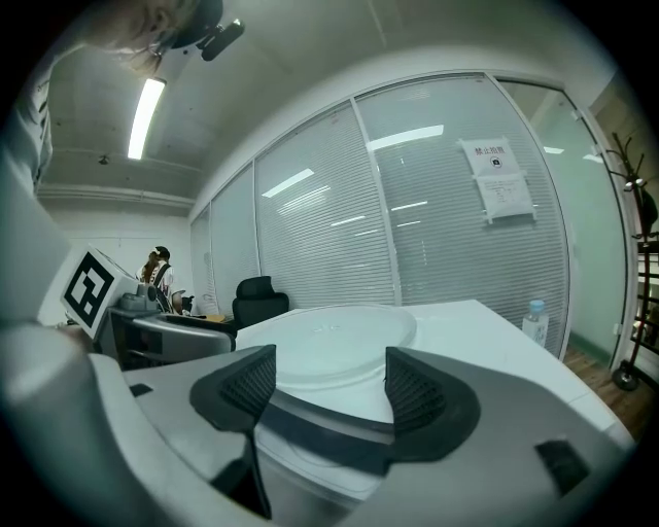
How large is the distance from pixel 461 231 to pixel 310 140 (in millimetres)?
1189

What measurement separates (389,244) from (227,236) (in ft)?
5.562

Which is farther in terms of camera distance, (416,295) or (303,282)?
(303,282)

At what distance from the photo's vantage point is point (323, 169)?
944 mm

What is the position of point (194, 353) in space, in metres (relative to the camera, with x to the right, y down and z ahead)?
(-0.118, 0.072, 0.099)

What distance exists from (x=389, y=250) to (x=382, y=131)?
0.755 metres

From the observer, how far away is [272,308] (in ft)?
3.470

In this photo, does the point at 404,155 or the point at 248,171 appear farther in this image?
the point at 248,171

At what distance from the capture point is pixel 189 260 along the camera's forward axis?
7.491 ft

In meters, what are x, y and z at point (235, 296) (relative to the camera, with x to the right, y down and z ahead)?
(-1.032, 0.287, 1.532)

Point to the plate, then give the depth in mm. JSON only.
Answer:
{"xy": [339, 335], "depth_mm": 226}

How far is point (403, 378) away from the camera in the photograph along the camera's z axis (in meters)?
0.067

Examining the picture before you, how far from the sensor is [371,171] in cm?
80.1

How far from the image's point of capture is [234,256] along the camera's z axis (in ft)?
4.900

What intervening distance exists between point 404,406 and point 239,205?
6.036ft

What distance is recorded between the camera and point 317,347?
195 millimetres

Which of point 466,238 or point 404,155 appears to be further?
point 404,155

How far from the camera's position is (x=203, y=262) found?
1964 millimetres
